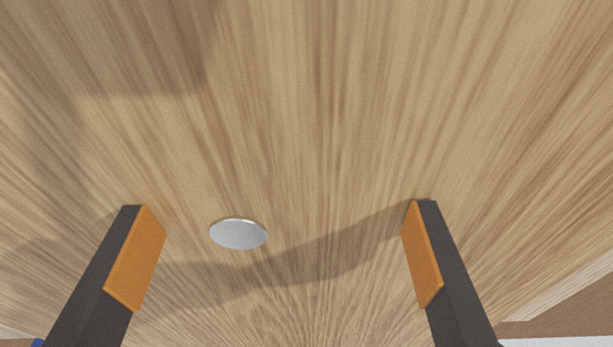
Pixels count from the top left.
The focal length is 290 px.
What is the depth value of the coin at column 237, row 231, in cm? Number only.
12.7
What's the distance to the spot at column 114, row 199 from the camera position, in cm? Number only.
11.2
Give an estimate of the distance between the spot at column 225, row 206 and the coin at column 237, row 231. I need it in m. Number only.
0.017
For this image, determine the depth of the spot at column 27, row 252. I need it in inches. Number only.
5.5
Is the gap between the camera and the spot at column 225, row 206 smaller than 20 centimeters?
Yep.
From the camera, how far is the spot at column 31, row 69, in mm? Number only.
73
